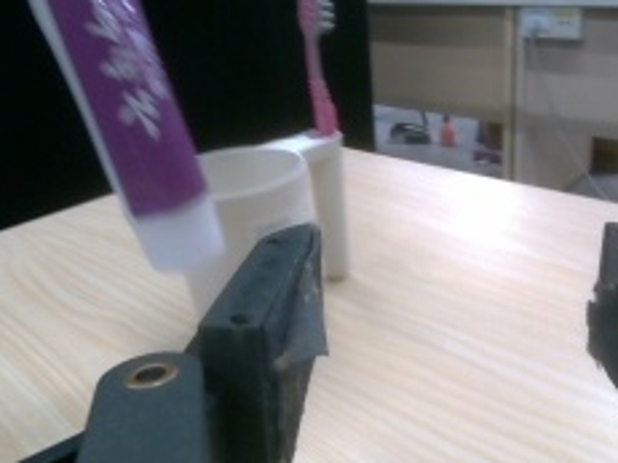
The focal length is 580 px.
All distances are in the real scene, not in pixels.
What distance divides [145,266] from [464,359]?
0.837ft

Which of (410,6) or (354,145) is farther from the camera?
(410,6)

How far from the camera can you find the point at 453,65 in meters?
1.783

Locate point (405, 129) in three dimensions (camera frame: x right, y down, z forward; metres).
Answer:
(0.461, -0.482, 2.717)

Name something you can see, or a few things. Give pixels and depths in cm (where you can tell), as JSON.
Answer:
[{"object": "pink toothbrush", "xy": [314, 30], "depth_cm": 33.3}, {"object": "white cup", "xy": [271, 220]}]

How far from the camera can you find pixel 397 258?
1.344 ft

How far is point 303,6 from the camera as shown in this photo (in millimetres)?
328

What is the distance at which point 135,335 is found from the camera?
1.202 feet

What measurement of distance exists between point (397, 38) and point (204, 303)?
5.776ft

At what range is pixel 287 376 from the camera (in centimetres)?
7.9

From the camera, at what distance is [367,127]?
1.496 m

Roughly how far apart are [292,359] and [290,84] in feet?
4.674

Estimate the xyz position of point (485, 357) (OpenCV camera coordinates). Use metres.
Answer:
(0.093, 0.067, 0.296)

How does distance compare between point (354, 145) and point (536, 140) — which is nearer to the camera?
point (354, 145)

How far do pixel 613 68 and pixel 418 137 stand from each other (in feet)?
4.106

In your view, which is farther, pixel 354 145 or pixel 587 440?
pixel 354 145

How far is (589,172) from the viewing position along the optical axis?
7.097 ft

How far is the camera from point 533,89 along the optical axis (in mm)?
1650
